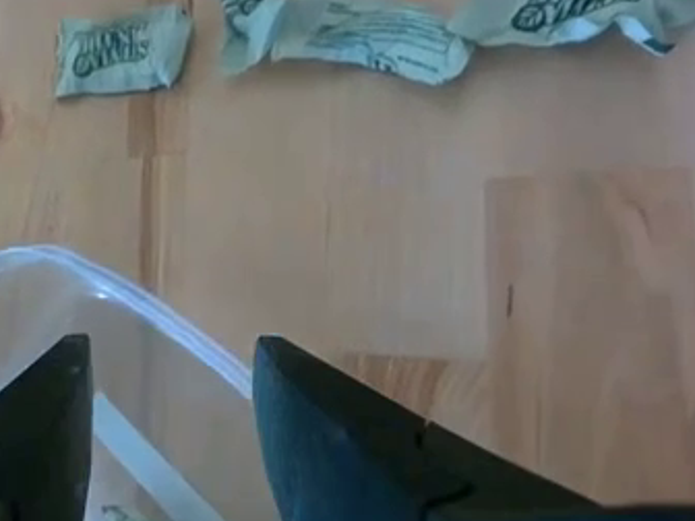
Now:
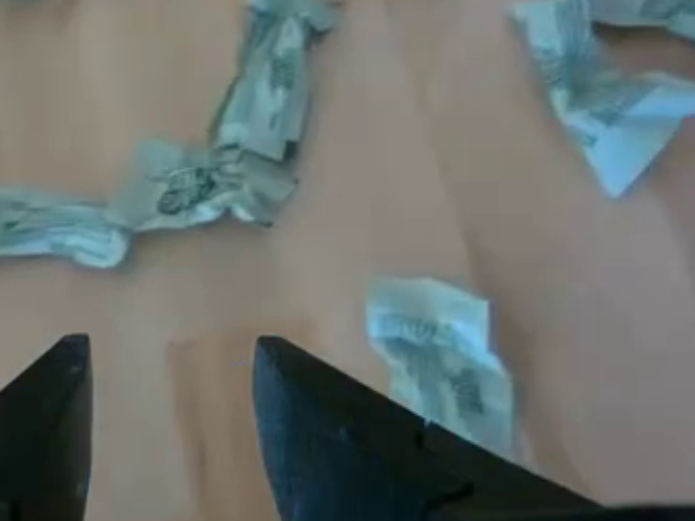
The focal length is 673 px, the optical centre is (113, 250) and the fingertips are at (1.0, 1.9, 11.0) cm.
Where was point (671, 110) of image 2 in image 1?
out of view
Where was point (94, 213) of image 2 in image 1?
[433, 21]
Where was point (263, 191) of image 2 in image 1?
[668, 8]
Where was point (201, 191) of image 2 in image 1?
[575, 5]
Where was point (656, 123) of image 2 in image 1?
out of view
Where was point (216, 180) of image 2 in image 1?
out of view
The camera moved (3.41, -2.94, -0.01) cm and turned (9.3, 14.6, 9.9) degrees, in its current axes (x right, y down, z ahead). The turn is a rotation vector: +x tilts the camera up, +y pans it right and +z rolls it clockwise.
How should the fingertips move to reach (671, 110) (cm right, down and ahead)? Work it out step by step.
Same point in image 1: out of view, so can't triangulate
Estimated depth ≈ 15.8 cm
Right of the camera ≈ 13.3 cm
Down from the camera ≈ -3.3 cm
From the fingertips = (right, down, depth) - fingertips = (13.3, -3.3, 15.8) - (1.0, 1.9, 11.0) = (12.3, -5.2, 4.8) cm
Between the fingers? no
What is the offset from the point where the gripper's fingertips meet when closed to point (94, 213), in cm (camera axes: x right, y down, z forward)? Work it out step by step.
Same point in image 1: (433, 21)
Lens distortion: small
With the camera's turn undone = (433, 21) rotated by (-9.3, -14.6, -9.9) degrees = (204, 118)
Disparity in x = 204 - 94 = 110 px
Pixels from centre = 204 - 113 = 91 px
Depth = (focal length × move right - pixels from centre × move ahead) / disparity = (673 × 3.41 - 91 × (-0.01)) / 110 = (2294.93 - (-0.91)) / 110 = 2295.84 / 110 = 20.9 cm
Right of the camera = (x - centre x) × depth / focal length = (94 - 113) × 20.9 / 673 = -0.6 cm
Down from the camera = (y - centre y) × depth / focal length = (213 - 250) × 20.9 / 673 = -1.1 cm
From the fingertips = (right, down, depth) - fingertips = (-0.6, -1.1, 20.9) - (1.0, 1.9, 11.0) = (-1.6, -3.0, 9.9) cm
Between the fingers? no
